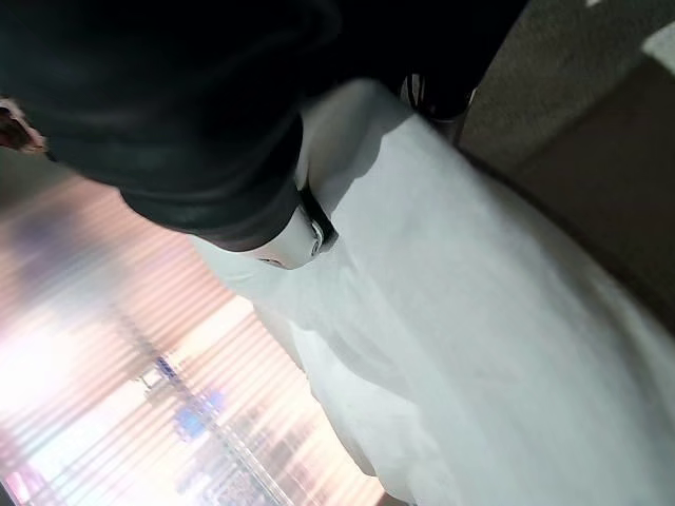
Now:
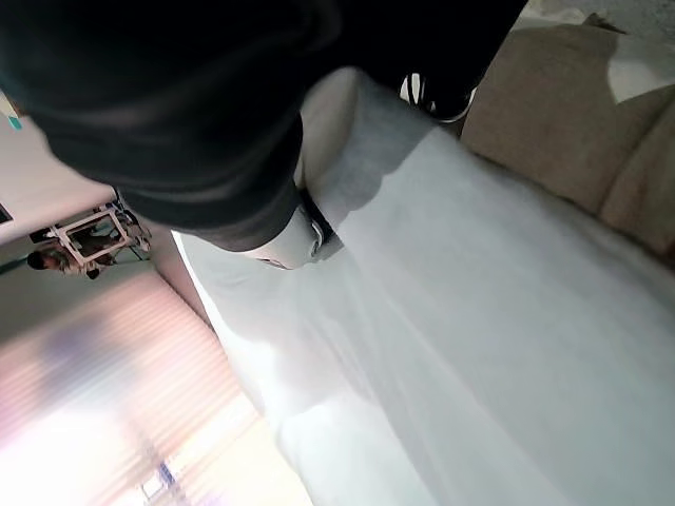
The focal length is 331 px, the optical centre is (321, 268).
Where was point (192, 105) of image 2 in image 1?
on the gripper
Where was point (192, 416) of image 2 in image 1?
[191, 317]
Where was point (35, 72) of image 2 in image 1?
on the gripper
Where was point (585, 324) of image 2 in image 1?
out of view
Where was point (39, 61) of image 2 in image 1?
on the gripper
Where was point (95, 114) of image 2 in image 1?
on the gripper
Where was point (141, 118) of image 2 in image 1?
on the gripper
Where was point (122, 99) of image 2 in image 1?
on the gripper
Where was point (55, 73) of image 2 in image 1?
on the gripper
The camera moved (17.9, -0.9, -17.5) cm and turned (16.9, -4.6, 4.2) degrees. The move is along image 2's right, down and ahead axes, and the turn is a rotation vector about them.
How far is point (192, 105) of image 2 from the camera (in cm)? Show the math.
In image 1: it moves with the camera, so can't triangulate
Estimated depth ≈ 10.1 cm
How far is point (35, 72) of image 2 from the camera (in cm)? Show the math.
In image 1: it moves with the camera, so can't triangulate
Estimated depth ≈ 8.4 cm
